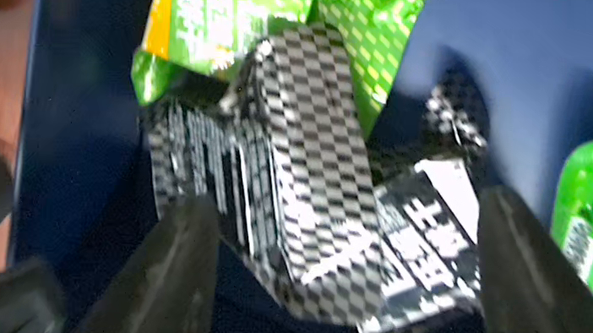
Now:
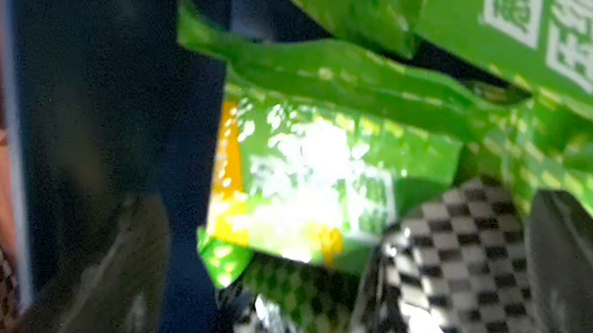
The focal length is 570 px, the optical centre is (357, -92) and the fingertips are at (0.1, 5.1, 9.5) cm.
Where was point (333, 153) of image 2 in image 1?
out of view
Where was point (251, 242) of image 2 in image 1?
[171, 57]
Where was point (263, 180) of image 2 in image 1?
[185, 10]
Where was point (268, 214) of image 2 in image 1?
[185, 36]
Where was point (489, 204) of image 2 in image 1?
[327, 38]
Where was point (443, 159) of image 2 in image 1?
[301, 5]
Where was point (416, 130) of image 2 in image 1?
out of view
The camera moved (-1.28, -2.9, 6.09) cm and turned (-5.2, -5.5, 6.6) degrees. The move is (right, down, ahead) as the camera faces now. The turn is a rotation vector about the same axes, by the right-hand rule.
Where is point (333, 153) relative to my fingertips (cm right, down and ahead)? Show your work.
Same point in image 1: out of view, so can't triangulate
Depth by eye ≈ 9.8 cm
Right of the camera ≈ -0.4 cm
Down from the camera ≈ 3.9 cm
From the fingertips = (right, down, depth) - fingertips = (-0.4, 3.9, 9.8) - (0.1, 5.1, 9.5) = (-0.5, -1.2, 0.3) cm
Would closing now pinch that exact spot? maybe
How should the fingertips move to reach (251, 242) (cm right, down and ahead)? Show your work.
Same point in image 1: (171, 57)
Lens distortion: small
Corrected for the turn = (171, 57) rotated by (5.2, 5.5, -6.6) degrees = (247, 16)
Disparity in y = 16 - 242 = -226 px
Pixels from centre = 16 - (-92) = 108 px
Depth = (focal length · move down - pixels from centre · move ahead) / disparity = (570 · (-2.9) - 108 · 6.09) / (-226) = (-1653 - 657.72) / (-226) = -2310.72 / (-226) = 10.2 cm
Right of the camera ≈ -1.9 cm
Down from the camera ≈ 5.6 cm
From the fingertips = (right, down, depth) - fingertips = (-1.9, 5.6, 10.2) - (0.1, 5.1, 9.5) = (-2.0, 0.5, 0.7) cm
Would closing now pinch that exact spot? yes
